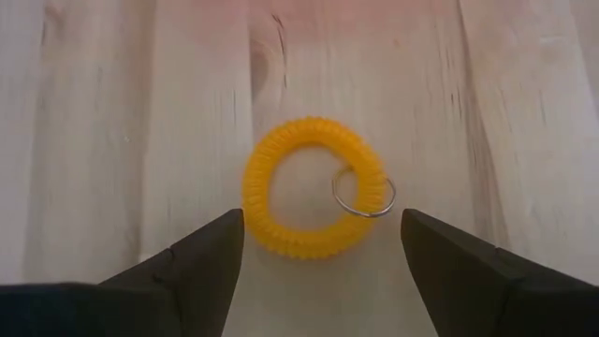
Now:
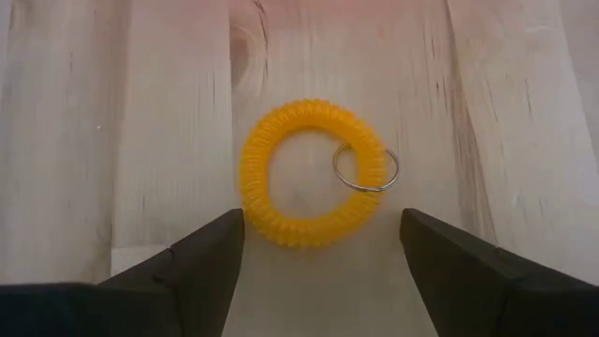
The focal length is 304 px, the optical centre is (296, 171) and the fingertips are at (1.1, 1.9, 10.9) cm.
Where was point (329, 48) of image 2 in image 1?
[346, 60]
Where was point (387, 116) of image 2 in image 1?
[401, 128]
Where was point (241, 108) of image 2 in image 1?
[261, 118]
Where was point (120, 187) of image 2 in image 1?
[146, 196]
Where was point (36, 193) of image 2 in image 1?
[68, 200]
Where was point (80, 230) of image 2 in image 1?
[110, 236]
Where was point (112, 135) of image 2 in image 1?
[139, 146]
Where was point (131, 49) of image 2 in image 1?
[155, 62]
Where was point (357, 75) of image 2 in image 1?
[372, 87]
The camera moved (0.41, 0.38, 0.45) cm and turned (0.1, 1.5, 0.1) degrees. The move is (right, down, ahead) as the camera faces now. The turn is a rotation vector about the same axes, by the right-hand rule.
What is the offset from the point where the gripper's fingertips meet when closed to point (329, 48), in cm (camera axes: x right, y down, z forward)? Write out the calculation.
In image 1: (346, 60)
Lens distortion: small
Corrected for the turn = (346, 60) rotated by (-0.1, -1.5, -0.1) degrees = (338, 61)
Disparity in y = 61 - 48 = 13 px
Pixels from centre = 61 - 171 = -110 px
Depth = (focal length * move down - pixels from centre * move ahead) / disparity = (304 * 0.38 - (-110) * 0.45) / 13 = (115.52 - (-49.5)) / 13 = 165.02 / 13 = 12.7 cm
Right of the camera = (x - centre x) * depth / focal length = (329 - 296) * 12.7 / 304 = 1.4 cm
Down from the camera = (y - centre y) * depth / focal length = (48 - 171) * 12.7 / 304 = -5.1 cm
Offset = (right, down, depth) - fingertips = (1.4, -5.1, 12.7) - (1.1, 1.9, 10.9) = (0.3, -7.0, 1.8) cm
Would the fingertips close on that exact spot? no
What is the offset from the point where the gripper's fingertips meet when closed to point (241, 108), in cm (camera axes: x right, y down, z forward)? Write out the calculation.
In image 1: (261, 118)
Lens distortion: small
Corrected for the turn = (261, 118) rotated by (-0.1, -1.5, -0.1) degrees = (253, 118)
Disparity in x = 253 - 241 = 12 px
Pixels from centre = 253 - 296 = -43 px
Depth = (focal length * move right - pixels from centre * move ahead) / disparity = (304 * 0.41 - (-43) * 0.45) / 12 = (124.64 - (-19.35)) / 12 = 143.99 / 12 = 12.0 cm
Right of the camera = (x - centre x) * depth / focal length = (241 - 296) * 12.0 / 304 = -2.2 cm
Down from the camera = (y - centre y) * depth / focal length = (108 - 171) * 12.0 / 304 = -2.5 cm
Offset = (right, down, depth) - fingertips = (-2.2, -2.5, 12.0) - (1.1, 1.9, 10.9) = (-3.3, -4.4, 1.1) cm
Would the fingertips close on that exact spot? no
